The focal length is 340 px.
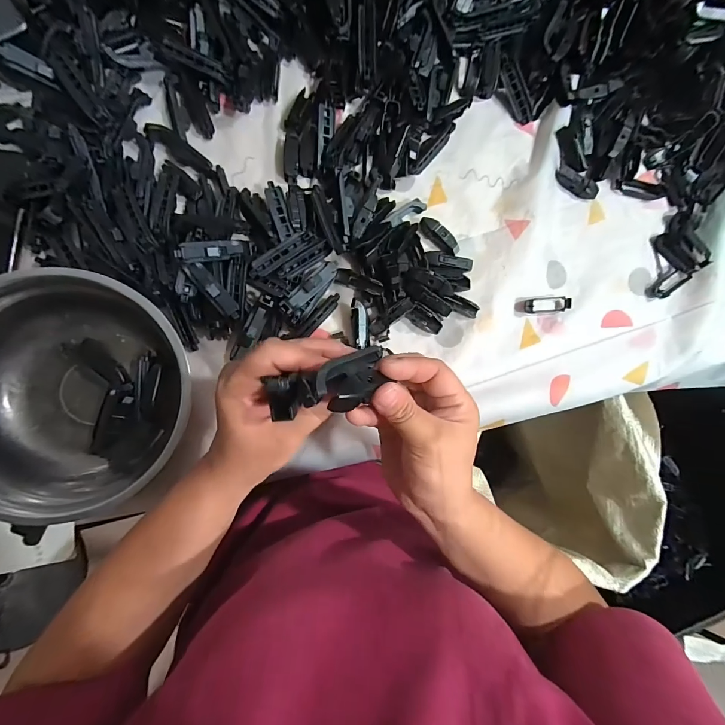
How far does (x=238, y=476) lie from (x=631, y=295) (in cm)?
45.5

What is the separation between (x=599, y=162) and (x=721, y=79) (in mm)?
141

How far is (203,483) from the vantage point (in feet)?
0.757

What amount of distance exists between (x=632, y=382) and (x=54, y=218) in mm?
622

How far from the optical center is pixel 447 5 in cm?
36.4

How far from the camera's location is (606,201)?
15.70 inches

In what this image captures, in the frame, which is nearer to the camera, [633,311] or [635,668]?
[635,668]

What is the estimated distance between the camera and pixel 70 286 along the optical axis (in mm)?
309

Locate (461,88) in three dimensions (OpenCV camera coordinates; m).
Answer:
(0.113, -0.312, 0.389)

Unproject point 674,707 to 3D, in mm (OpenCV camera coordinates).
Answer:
(179, 198, 196)

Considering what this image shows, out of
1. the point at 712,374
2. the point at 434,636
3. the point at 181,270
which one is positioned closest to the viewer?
the point at 434,636

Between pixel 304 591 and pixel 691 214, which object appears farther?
pixel 691 214

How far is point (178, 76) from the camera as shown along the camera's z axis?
34.4 centimetres

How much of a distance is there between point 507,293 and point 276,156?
11.57 inches

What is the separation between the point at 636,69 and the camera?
386 millimetres

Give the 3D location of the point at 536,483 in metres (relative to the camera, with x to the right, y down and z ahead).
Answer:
(0.337, 0.235, 0.663)

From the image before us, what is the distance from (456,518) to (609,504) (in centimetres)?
41.4

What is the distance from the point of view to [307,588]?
22.1cm

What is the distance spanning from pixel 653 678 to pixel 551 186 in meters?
0.434

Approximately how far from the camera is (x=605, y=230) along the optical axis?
0.395 meters

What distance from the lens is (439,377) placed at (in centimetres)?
22.0

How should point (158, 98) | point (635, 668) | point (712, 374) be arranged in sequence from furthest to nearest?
point (712, 374), point (158, 98), point (635, 668)

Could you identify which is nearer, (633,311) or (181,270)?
(181,270)
